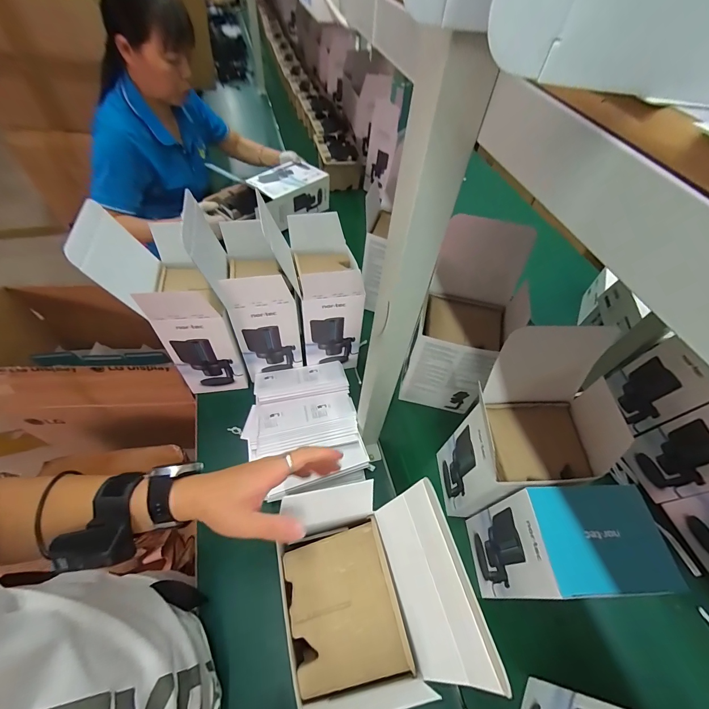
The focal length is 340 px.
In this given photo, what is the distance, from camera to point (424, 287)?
337 millimetres

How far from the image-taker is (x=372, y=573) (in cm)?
35.7

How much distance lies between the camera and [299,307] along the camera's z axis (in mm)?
598

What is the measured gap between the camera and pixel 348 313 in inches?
24.75

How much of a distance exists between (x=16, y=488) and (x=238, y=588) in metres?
0.326

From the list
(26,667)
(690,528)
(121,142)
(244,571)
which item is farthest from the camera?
(121,142)

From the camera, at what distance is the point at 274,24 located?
2042mm

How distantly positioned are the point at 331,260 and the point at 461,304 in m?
0.268

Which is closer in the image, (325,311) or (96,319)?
(325,311)

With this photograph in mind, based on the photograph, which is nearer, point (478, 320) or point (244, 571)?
point (244, 571)

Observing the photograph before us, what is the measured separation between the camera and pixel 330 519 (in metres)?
0.380

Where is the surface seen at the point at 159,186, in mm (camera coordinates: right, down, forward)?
(-544, -468, 933)

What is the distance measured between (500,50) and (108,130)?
3.407 ft

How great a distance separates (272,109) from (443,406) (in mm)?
1764

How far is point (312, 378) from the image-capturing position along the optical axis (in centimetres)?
69.8

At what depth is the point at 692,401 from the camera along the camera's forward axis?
0.561m

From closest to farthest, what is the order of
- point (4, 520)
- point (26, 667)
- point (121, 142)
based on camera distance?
point (26, 667)
point (4, 520)
point (121, 142)

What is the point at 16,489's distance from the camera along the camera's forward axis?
13.07 inches

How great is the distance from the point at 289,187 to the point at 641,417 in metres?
1.054

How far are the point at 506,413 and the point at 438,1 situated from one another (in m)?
0.455

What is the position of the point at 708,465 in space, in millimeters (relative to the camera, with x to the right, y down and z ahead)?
(580, 183, 549)

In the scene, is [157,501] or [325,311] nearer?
[157,501]

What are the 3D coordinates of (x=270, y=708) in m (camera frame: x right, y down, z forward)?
(-0.111, 0.471, 0.446)
